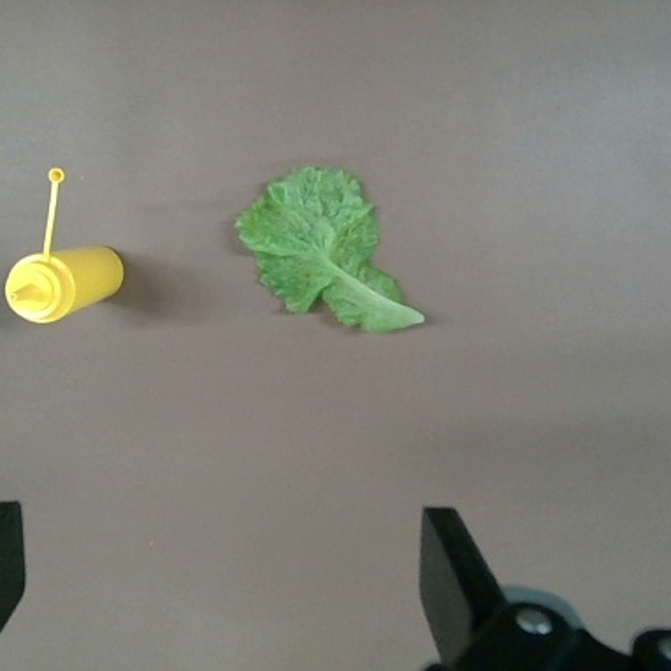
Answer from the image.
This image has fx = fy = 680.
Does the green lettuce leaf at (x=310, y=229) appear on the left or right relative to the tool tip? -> right
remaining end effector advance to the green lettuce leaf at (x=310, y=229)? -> approximately 419 millimetres
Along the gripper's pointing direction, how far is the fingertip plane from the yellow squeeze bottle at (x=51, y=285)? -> approximately 292 millimetres
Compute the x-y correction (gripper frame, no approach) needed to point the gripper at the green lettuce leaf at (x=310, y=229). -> 45 millimetres to the right, 50 millimetres up
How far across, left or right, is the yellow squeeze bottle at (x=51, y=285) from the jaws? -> 133 millimetres to the left
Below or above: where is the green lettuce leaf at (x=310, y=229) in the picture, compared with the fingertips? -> above
